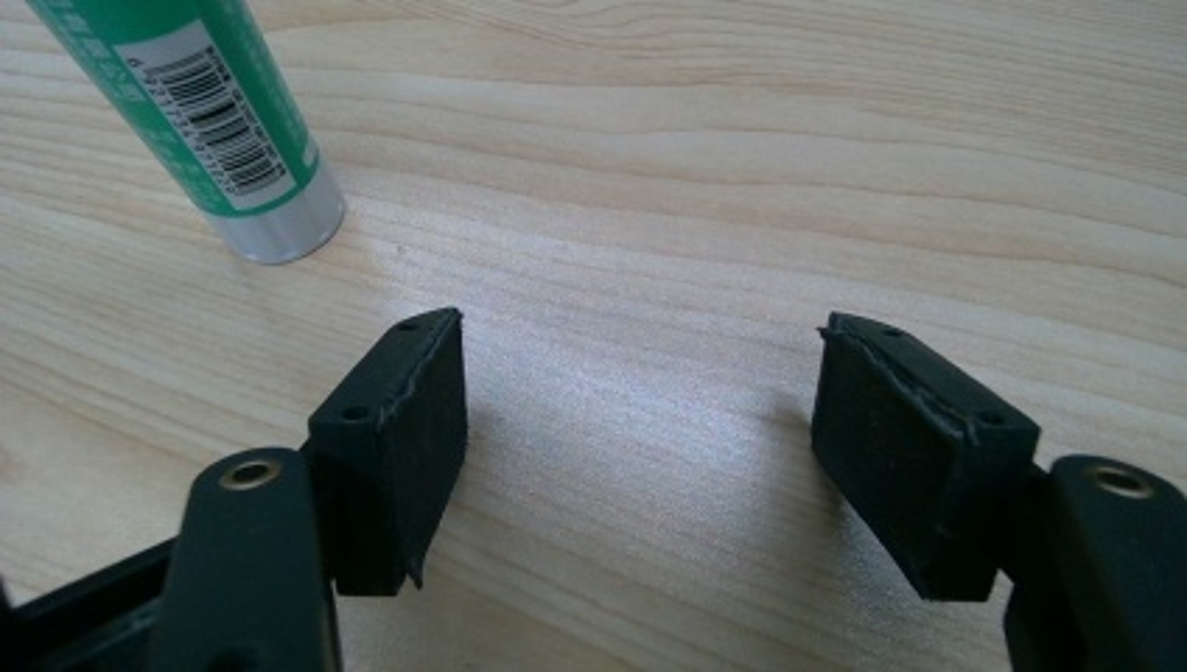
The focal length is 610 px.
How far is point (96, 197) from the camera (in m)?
0.13
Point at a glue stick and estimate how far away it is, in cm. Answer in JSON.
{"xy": [194, 119], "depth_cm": 9.2}
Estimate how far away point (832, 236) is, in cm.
12.8
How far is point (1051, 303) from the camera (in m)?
0.12
